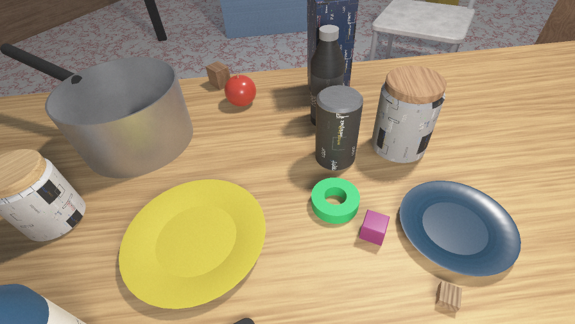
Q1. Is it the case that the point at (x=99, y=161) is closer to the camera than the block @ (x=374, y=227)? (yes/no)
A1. no

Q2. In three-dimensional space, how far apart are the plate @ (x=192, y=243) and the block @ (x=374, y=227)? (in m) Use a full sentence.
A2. The Euclidean distance from the plate @ (x=192, y=243) to the block @ (x=374, y=227) measures 0.242 m.

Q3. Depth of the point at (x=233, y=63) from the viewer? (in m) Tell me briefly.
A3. The point at (x=233, y=63) is at a depth of 2.307 m.

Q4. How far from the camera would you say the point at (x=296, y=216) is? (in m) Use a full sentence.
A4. From the look of it, the point at (x=296, y=216) is 0.443 m from the camera.

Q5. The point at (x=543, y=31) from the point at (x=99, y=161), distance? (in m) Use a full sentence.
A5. The point at (x=543, y=31) and the point at (x=99, y=161) sit about 1.889 m from each other.

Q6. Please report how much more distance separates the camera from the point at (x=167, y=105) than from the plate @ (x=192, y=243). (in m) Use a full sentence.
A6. How much farther the point at (x=167, y=105) is than the plate @ (x=192, y=243) from the camera: 0.066 m.

